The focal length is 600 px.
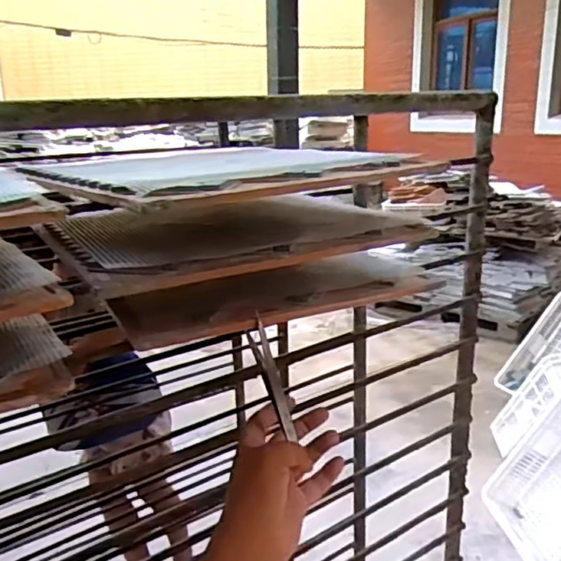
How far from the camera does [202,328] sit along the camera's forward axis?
1.551 feet

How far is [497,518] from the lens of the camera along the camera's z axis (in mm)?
2017

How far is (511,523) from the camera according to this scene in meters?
2.003

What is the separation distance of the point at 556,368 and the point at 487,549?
25.65 inches

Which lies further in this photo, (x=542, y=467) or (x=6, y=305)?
(x=542, y=467)

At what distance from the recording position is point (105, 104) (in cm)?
40.7

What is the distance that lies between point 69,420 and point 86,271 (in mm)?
804

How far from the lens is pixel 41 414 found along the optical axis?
43.67 inches

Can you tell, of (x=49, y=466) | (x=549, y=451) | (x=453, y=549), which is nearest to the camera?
(x=453, y=549)

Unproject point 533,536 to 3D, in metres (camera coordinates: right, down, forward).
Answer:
(0.816, 0.826, 1.932)

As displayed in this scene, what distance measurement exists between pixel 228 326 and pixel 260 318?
0.087ft

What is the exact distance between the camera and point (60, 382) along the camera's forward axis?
391 mm

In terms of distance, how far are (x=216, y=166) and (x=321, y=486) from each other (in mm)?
290

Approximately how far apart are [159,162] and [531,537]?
1.905m

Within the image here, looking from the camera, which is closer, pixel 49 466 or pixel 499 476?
pixel 49 466

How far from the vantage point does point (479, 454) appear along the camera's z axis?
8.480 ft

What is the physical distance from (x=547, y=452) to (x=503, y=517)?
26.6cm

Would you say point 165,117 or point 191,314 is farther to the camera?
point 191,314

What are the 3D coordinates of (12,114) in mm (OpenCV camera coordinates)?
(-166, -103, 372)

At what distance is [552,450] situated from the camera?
2.039 m

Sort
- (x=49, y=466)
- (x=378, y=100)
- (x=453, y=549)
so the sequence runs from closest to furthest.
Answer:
1. (x=378, y=100)
2. (x=453, y=549)
3. (x=49, y=466)

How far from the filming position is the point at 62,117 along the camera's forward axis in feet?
1.278

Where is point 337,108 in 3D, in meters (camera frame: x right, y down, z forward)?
(0.051, -0.154, 0.536)
